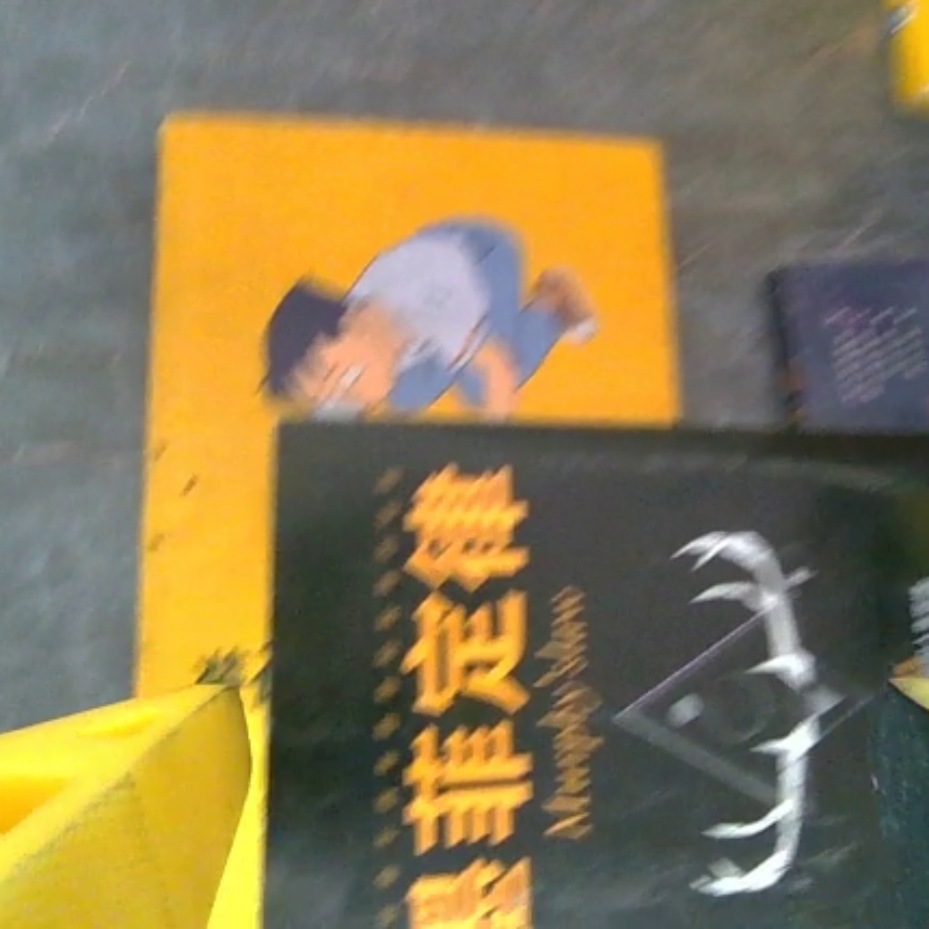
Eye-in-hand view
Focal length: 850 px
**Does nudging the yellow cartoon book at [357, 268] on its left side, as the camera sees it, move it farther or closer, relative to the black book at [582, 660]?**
Closer.

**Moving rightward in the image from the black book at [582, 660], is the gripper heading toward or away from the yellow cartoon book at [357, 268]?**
Away from.

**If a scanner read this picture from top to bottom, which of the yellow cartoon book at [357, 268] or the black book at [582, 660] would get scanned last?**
The black book.

